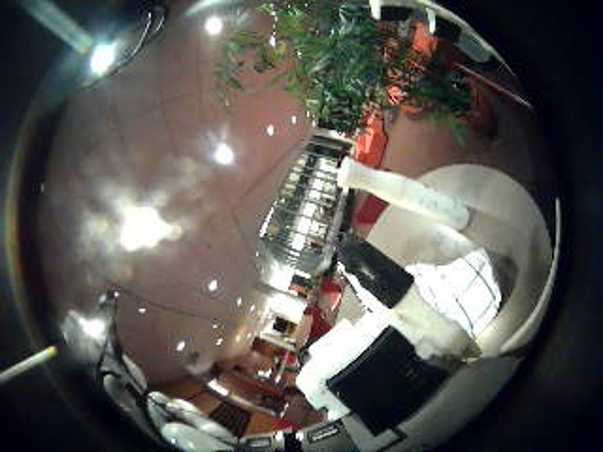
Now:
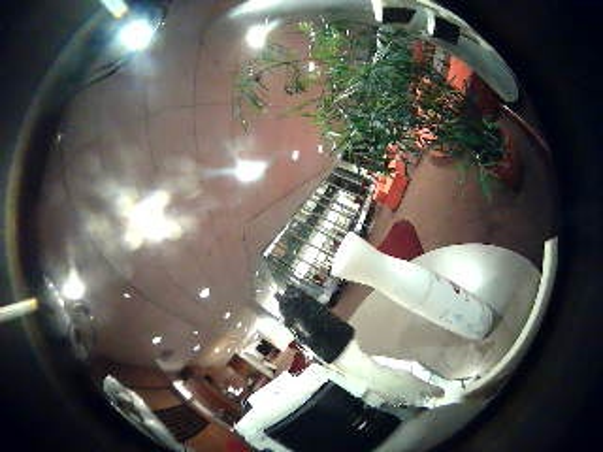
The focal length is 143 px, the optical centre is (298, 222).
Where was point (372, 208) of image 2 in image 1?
hidden
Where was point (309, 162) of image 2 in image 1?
[286, 135]
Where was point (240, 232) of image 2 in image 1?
[232, 218]
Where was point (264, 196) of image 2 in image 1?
[248, 177]
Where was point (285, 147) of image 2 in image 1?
[260, 124]
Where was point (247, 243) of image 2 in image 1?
[242, 227]
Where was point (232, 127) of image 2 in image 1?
[203, 114]
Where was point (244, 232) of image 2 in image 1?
[236, 217]
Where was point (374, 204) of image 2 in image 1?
hidden
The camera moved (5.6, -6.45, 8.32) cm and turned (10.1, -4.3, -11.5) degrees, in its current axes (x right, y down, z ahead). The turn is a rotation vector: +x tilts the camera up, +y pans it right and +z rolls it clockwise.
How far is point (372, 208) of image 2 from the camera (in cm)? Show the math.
Same point in image 1: hidden, so can't triangulate
Depth ≈ 552.5 cm
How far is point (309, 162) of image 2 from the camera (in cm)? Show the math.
Same point in image 1: (286, 135)
Lens distortion: too large to triangulate
Depth ≈ 483.7 cm
